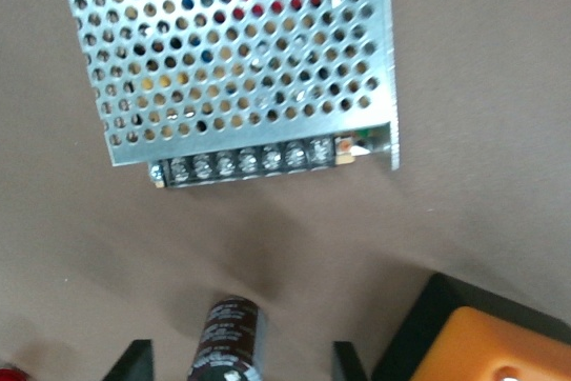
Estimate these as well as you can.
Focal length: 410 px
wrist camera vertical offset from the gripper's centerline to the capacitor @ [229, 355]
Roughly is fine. I'd say 11 millimetres up.
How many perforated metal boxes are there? Just one
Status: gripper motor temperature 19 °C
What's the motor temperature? The gripper motor is at 19 °C.
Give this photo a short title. Electronic parts on a brown surface
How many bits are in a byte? Eight bits
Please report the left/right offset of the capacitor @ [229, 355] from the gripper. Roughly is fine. Should be 4 millimetres left.
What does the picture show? A perforated metal power supply with a row of screw terminals, a dark cylindrical capacitor and an orange and black object lie on a brown surface, with dark gripper tips at the bottom edge.
